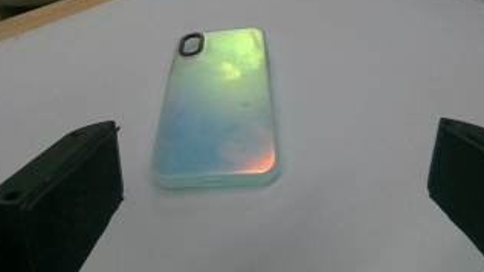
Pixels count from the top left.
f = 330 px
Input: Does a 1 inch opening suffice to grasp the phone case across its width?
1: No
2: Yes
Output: 1
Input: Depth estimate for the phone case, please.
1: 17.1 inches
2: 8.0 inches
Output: 2
